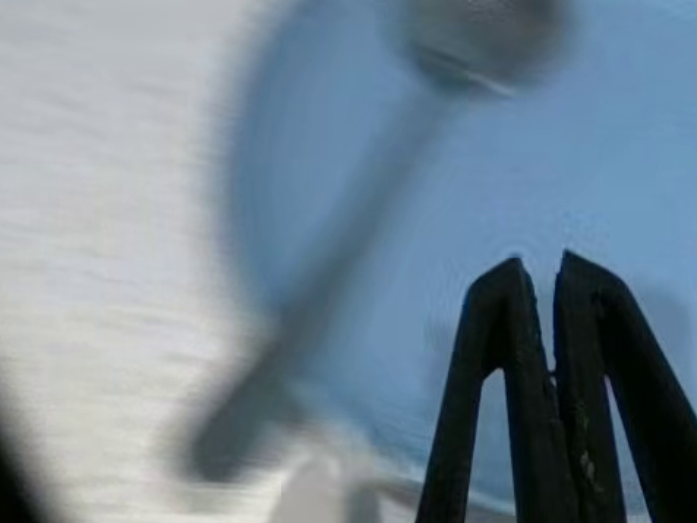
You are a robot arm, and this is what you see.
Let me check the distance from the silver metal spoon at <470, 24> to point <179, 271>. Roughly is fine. 11 centimeters
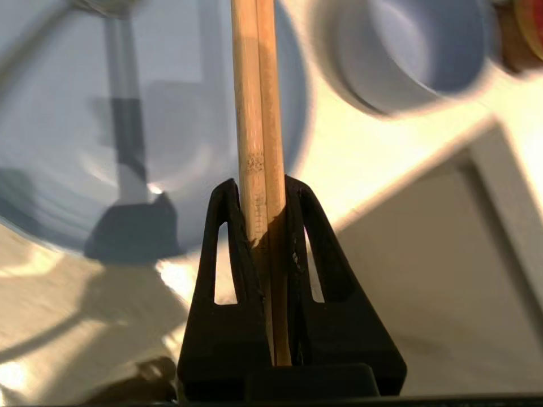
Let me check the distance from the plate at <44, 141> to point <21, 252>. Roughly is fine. 6 centimeters
